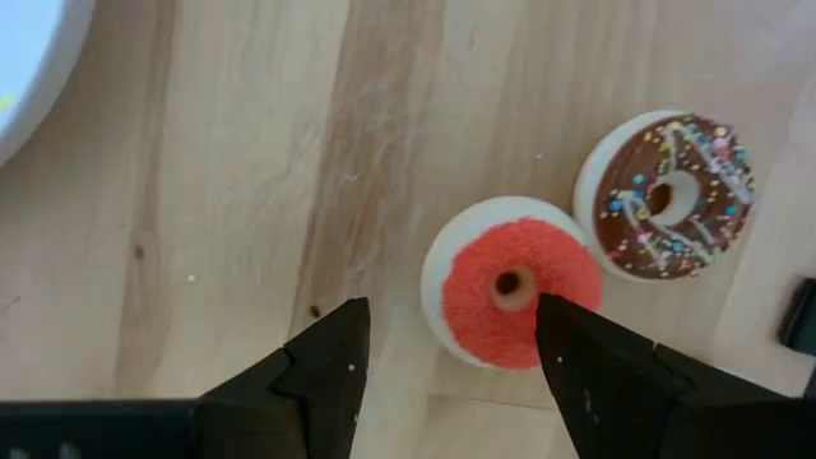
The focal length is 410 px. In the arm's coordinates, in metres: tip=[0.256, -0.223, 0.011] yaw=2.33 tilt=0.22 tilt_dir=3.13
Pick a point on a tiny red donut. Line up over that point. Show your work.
Tiny red donut: pixel (511, 283)
Spot straight below the gripper: (447, 302)
Error right in the image ≈ 0.018 m
Error up in the image ≈ 0.004 m
Image right, in the arm's axes = (cos(yaw), sin(yaw)) = (cos(2.33), sin(2.33)) = (-0.688, 0.725)
Image up, in the arm's axes = (-sin(yaw), cos(yaw)) = (-0.725, -0.688)
Move = error right × image right + error up × image up = 0.018 × (-0.688, 0.725) + 0.004 × (-0.725, -0.688) = (-0.015, 0.010) m
Goal = tip + move = (0.256, -0.223) + (-0.015, 0.010) = (0.241, -0.213) m
Distance to move = √((-0.015)² + 0.010²) = 0.018 m
Lined up before moving (within 0.02 m)? 0.018 < 0.02, so yes
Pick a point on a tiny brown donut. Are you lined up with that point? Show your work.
Tiny brown donut: pixel (663, 195)
Spot straight below the gripper: (447, 302)
Error right in the image ≈ 0.067 m
Error up in the image ≈ 0.026 m
Image right, in the arm's axes = (cos(yaw), sin(yaw)) = (cos(2.33), sin(2.33)) = (-0.688, 0.725)
Image up, in the arm's axes = (-sin(yaw), cos(yaw)) = (-0.725, -0.688)
Move = error right × image right + error up × image up = 0.067 × (-0.688, 0.725) + 0.026 × (-0.725, -0.688) = (-0.065, 0.031) m
Goal = tip + move = (0.256, -0.223) + (-0.065, 0.031) = (0.191, -0.192) m
Distance to move = √((-0.065)² + 0.031²) = 0.072 m
Lined up (within 0.02 m)? 0.072 ≥ 0.02, so no
